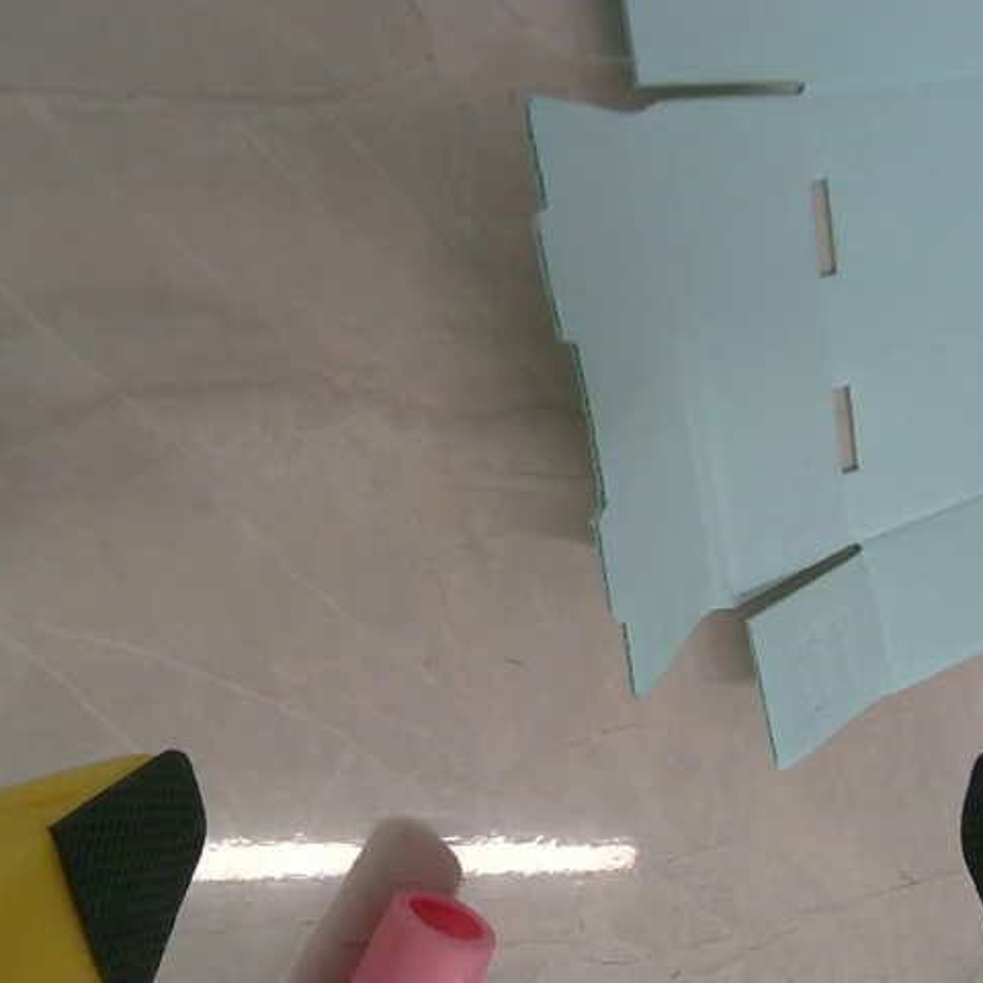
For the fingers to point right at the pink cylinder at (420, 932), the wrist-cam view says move down.
